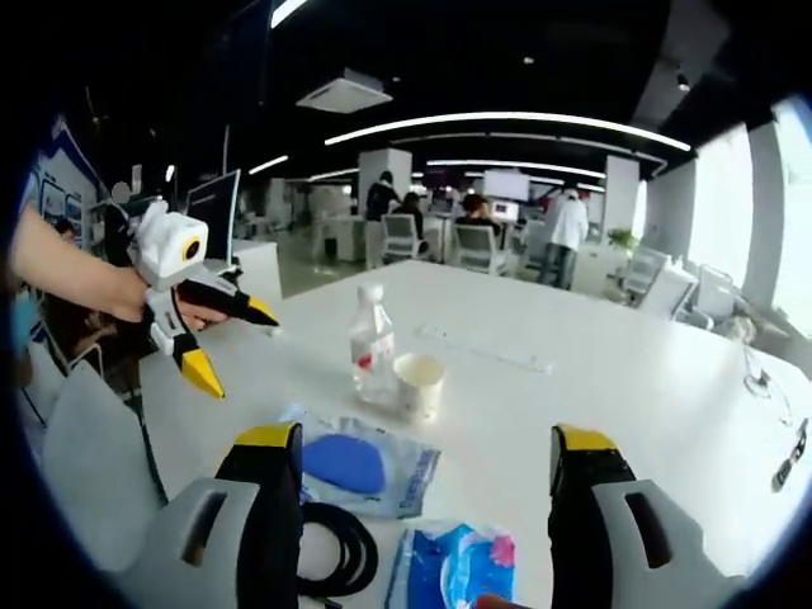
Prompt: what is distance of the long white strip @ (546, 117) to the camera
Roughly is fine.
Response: Approx. 2.9 m

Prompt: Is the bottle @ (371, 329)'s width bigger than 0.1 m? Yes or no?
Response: No

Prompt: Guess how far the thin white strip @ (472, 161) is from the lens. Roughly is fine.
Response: Approx. 5.1 m

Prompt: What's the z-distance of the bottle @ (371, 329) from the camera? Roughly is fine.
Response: Approx. 0.3 m

